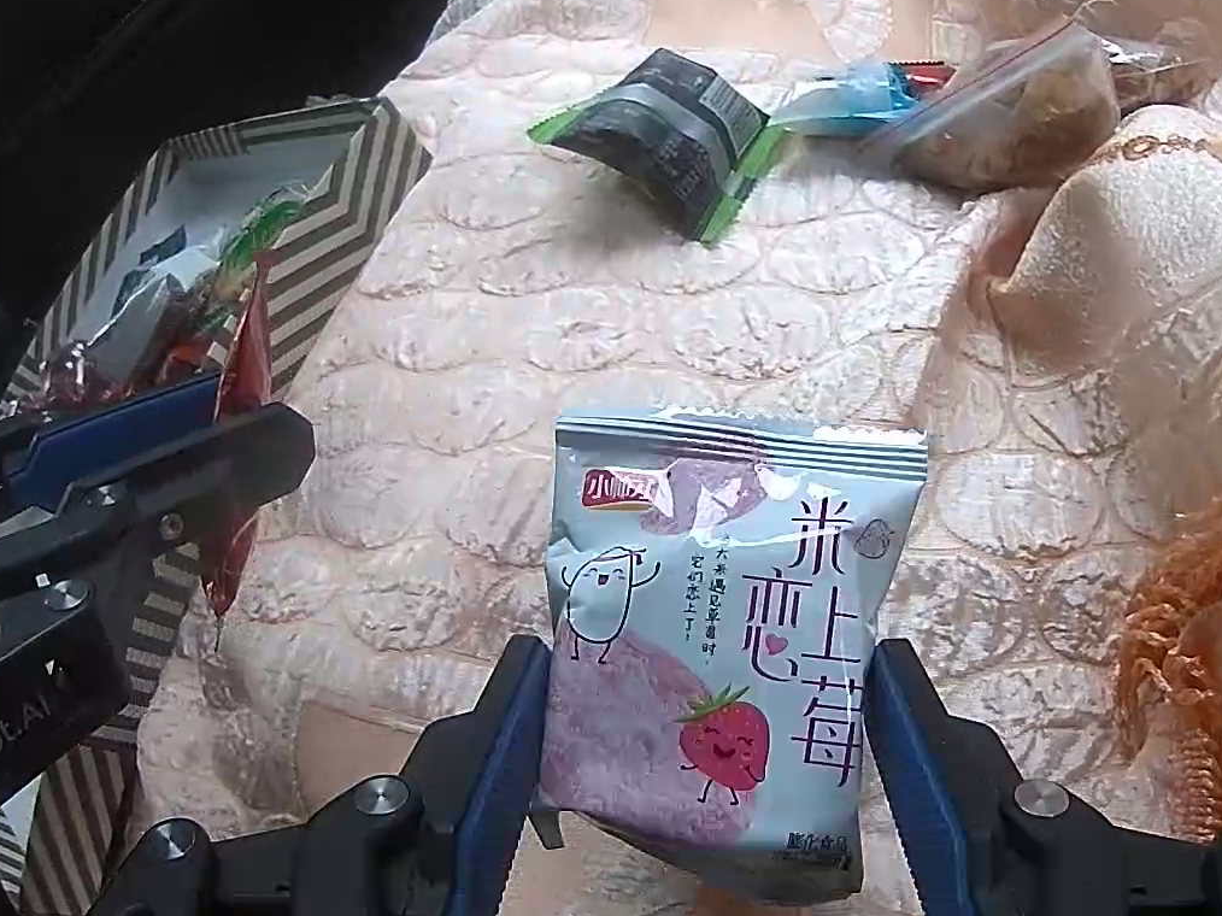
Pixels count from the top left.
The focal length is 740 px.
Taking the pale strawberry packet @ (718, 555) as the starting point, is the green-edged dark packet @ (679, 130) up or down in the frame? -> Up
Which is true of the pale strawberry packet @ (718, 555) compared with the green-edged dark packet @ (679, 130): it is farther from the camera, or it is closer to the camera? -> Closer
I'm curious, is the pale strawberry packet @ (718, 555) wider than 8 centimetres? Return a boolean. -> False
